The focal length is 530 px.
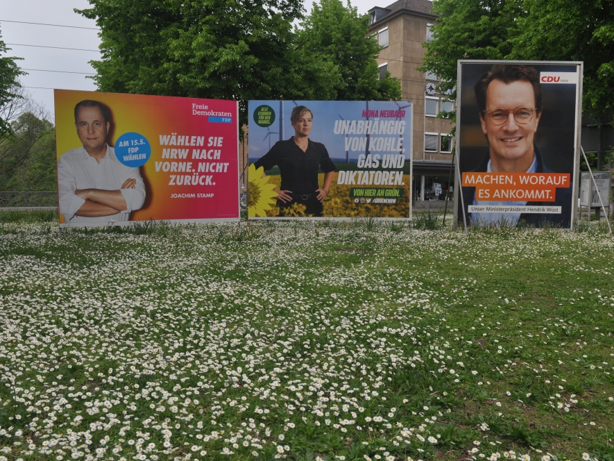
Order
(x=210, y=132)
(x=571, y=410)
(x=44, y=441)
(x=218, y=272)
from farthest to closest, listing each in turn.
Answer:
(x=210, y=132)
(x=218, y=272)
(x=571, y=410)
(x=44, y=441)

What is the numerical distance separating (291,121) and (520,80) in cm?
725

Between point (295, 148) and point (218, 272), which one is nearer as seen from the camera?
point (218, 272)

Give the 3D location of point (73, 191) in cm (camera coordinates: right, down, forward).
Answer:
(-681, -113, 1546)

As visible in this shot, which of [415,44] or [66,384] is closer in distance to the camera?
[66,384]

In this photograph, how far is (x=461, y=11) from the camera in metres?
30.3

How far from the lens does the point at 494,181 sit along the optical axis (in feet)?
53.5

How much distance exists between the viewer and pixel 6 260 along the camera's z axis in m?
10.3

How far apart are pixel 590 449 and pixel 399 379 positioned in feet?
5.38

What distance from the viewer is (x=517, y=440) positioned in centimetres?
374

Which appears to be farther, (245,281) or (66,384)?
(245,281)

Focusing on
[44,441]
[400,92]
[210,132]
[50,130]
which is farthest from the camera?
[50,130]

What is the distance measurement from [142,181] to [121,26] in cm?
1460

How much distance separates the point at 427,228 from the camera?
56.7 ft

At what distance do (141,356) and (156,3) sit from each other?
24953mm

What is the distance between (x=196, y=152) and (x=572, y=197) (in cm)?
1190

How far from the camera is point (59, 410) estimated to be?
13.0 ft

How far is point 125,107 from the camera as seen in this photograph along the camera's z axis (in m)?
16.0

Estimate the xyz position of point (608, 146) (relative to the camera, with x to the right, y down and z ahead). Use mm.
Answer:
(13576, -3769, 23498)

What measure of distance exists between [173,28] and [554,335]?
24.8m

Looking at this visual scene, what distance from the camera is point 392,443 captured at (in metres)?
3.63

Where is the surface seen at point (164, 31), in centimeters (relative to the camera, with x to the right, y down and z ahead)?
(-699, -973, 2582)

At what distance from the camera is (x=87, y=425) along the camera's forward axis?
12.5 feet
